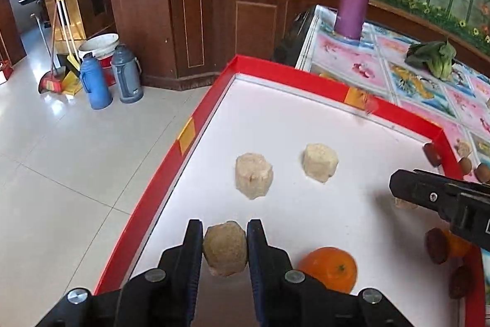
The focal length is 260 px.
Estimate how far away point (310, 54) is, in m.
0.343
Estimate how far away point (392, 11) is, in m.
0.901
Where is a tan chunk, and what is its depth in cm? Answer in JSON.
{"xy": [226, 254], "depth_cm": 10.9}
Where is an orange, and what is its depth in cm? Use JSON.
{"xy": [330, 268], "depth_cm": 11.4}
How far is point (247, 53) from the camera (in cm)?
142.3
